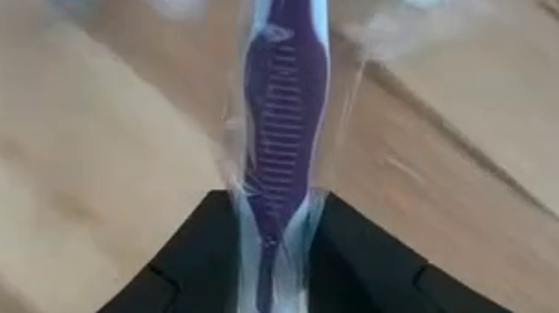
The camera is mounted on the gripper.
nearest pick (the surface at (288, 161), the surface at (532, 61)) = surface at (288, 161)
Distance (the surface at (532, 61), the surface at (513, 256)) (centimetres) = 4.8
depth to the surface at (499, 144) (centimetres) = 14.1
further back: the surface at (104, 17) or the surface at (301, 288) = surface at (104, 17)
